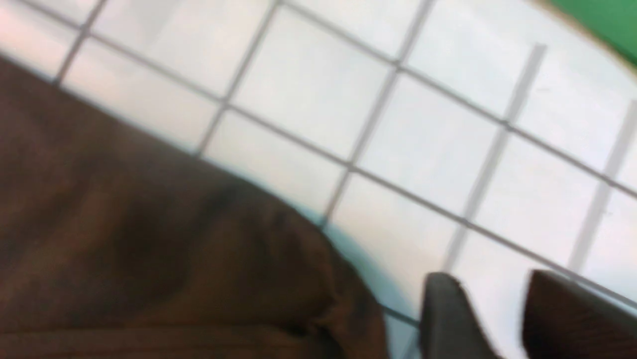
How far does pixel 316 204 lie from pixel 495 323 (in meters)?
0.074

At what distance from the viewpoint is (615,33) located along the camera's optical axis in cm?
16.4

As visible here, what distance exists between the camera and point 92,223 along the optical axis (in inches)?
5.16

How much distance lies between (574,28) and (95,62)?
16.6 cm

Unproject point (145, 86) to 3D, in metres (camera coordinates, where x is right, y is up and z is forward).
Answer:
(-0.057, 0.031, 0.140)

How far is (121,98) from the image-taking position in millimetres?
138

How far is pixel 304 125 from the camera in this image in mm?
149

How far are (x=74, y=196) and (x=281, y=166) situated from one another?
0.199ft

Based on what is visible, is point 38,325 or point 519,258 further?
point 519,258

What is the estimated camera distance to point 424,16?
0.159 m

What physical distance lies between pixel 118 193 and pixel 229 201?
0.032 meters

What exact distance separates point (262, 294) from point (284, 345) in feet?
0.057

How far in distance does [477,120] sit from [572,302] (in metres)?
0.082

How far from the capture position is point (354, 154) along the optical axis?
5.95 inches

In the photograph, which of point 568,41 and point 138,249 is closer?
point 138,249

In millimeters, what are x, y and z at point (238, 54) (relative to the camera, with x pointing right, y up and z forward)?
(-29, 43, 146)

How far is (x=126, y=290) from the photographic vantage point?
13.4cm

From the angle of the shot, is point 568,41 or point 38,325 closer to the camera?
point 38,325

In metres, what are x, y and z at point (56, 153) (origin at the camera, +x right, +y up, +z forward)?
(-0.077, 0.010, 0.129)

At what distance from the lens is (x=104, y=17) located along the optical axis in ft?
0.458

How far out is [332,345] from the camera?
0.474 ft
